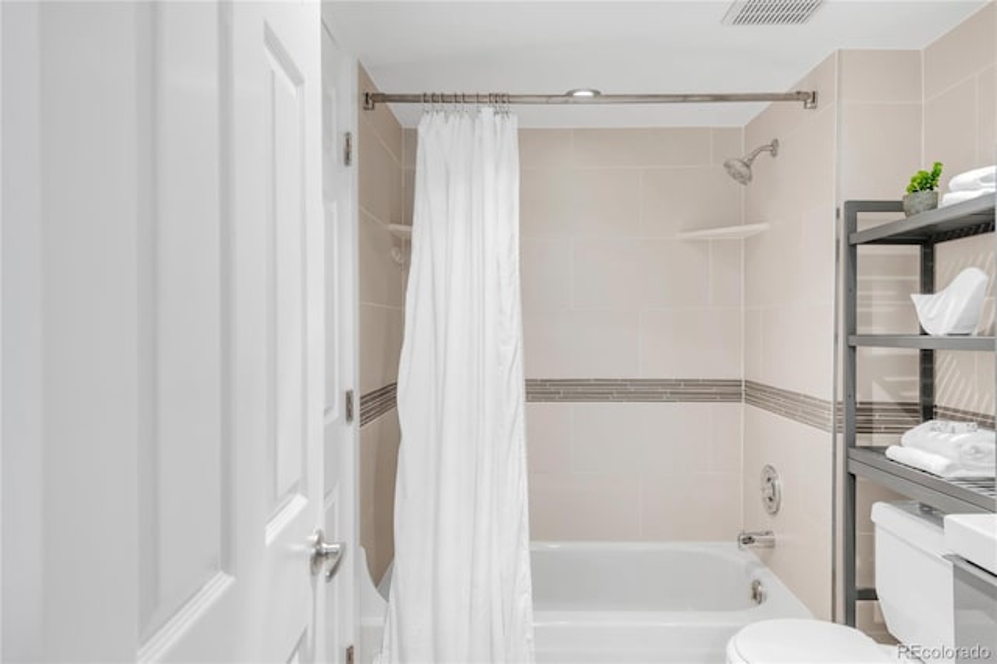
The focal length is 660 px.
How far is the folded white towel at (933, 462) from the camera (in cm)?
162.5
